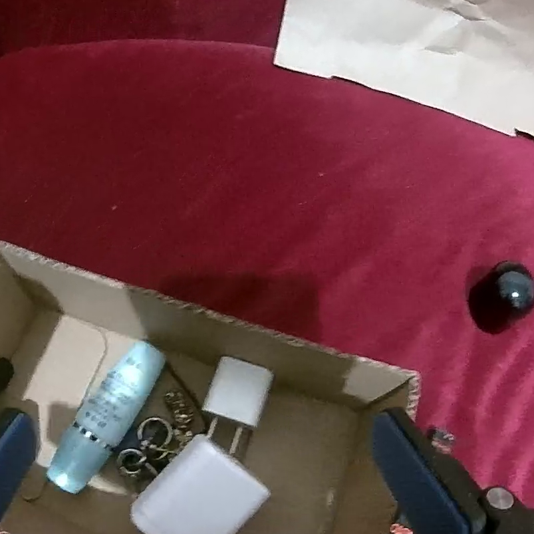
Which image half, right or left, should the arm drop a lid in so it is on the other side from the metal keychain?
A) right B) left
A) right
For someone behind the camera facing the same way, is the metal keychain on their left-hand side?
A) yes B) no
A) yes
